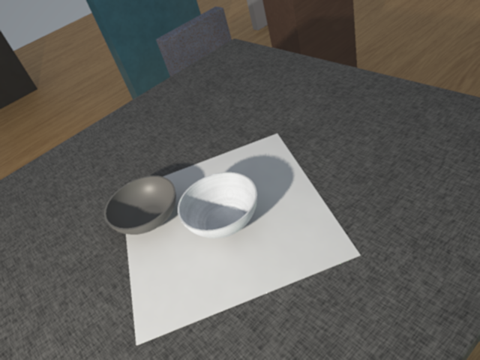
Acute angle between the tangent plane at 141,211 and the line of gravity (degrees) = 89
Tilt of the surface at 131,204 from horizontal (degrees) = 41
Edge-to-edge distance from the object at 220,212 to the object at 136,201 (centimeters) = 2.1
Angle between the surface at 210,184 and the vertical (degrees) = 19
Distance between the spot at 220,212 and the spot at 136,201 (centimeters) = 16.1
